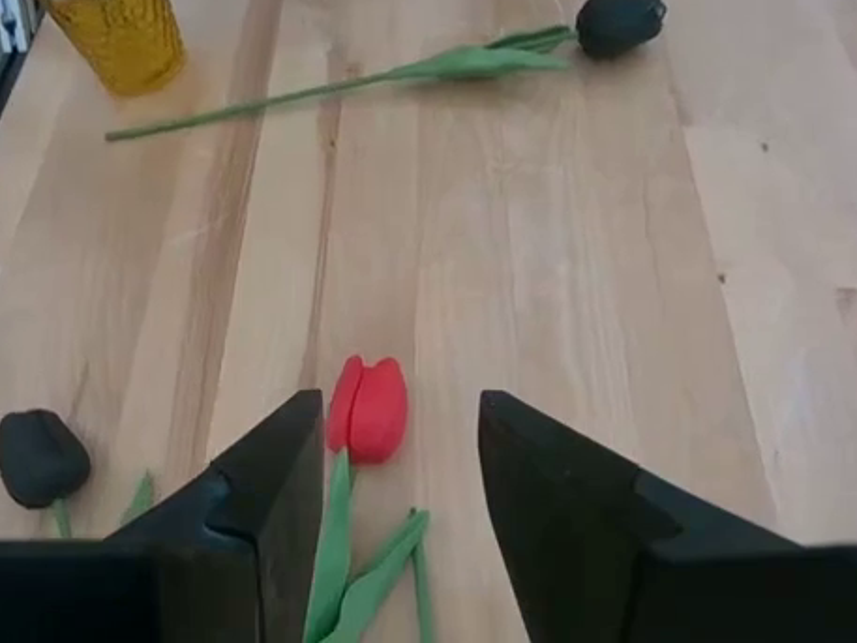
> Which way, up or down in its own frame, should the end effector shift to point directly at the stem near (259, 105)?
up
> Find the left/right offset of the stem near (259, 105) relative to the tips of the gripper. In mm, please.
left: 66mm
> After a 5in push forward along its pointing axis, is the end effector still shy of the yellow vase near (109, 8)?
yes
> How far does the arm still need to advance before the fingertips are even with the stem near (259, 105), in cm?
29.7cm
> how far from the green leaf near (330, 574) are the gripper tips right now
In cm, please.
15.3cm
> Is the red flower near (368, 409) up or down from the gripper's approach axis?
down
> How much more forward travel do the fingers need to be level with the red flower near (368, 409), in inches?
4.8in
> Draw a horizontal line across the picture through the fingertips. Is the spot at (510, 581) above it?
no
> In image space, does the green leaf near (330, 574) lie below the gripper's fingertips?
yes
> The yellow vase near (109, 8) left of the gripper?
yes
